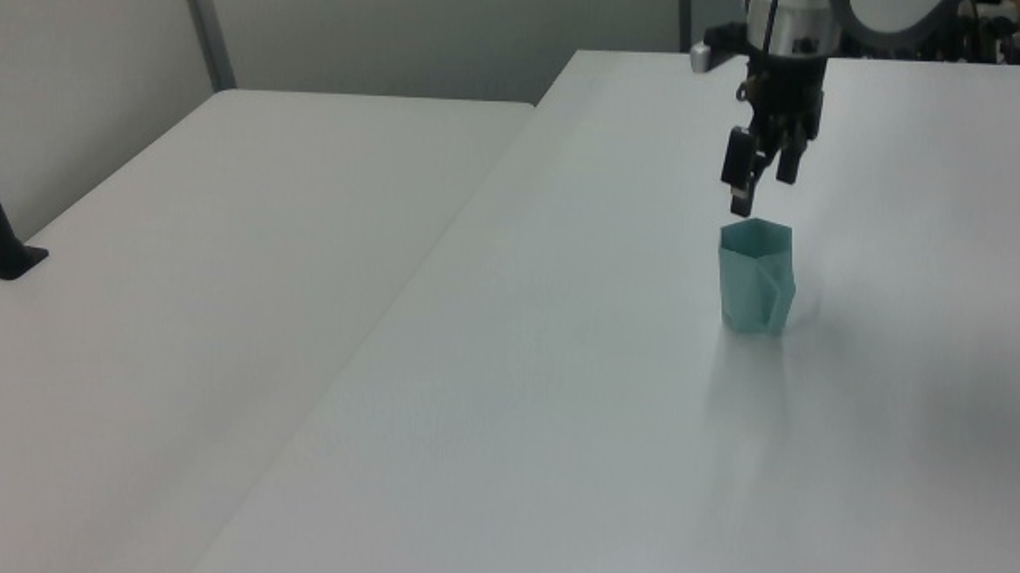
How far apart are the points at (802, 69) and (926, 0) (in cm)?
17.8
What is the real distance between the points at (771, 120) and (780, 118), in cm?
1.8
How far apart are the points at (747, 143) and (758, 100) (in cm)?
4.6
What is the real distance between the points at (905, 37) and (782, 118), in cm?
20.3
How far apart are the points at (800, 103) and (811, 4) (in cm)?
10.2
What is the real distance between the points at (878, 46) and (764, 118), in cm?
17.0
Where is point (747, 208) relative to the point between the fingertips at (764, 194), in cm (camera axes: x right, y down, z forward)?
-2.6, 2.0, -3.9
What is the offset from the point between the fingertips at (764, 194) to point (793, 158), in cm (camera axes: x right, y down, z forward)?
3.3, -4.0, 0.6
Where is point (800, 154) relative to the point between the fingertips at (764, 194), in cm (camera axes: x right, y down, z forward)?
3.8, -4.2, -0.1
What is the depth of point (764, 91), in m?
1.08
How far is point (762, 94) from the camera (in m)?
1.08
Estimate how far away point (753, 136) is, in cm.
107.2
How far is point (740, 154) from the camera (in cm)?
108.9
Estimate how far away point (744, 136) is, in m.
1.08
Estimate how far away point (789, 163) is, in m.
1.19
